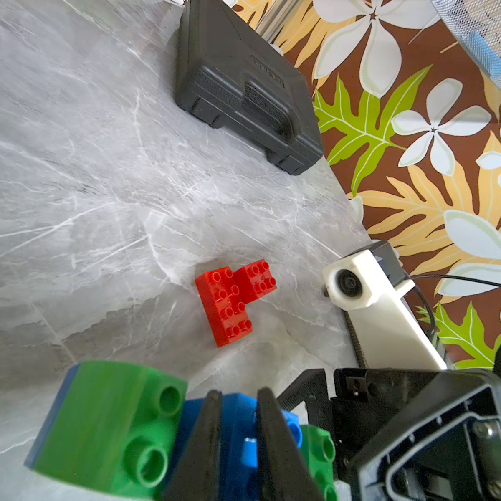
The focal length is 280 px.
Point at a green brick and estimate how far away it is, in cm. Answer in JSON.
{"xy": [103, 447], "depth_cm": 8.2}
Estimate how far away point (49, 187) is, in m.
0.218
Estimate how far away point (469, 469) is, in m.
0.119
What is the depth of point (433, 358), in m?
0.173
